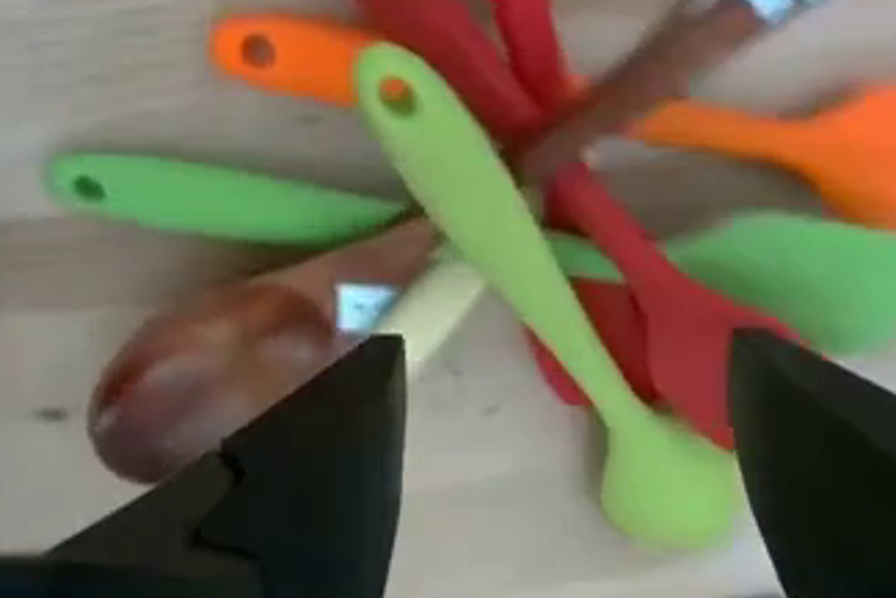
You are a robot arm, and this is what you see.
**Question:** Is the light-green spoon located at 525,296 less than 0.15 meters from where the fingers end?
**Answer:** Yes.

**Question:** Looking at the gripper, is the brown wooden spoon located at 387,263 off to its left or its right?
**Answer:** Left.

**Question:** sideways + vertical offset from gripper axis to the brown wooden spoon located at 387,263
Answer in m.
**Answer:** Left by 0.032 meters, down by 0.031 meters.

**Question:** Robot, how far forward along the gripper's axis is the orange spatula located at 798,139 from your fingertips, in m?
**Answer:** Approx. 0.117 meters.

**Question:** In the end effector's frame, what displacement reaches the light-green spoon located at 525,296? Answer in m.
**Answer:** Right by 0.001 meters, down by 0.033 meters, forward by 0.087 meters.

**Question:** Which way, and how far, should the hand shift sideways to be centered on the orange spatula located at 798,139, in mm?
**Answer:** Right by 69 millimeters.

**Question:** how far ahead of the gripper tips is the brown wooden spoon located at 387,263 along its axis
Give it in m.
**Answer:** Approx. 0.101 meters.

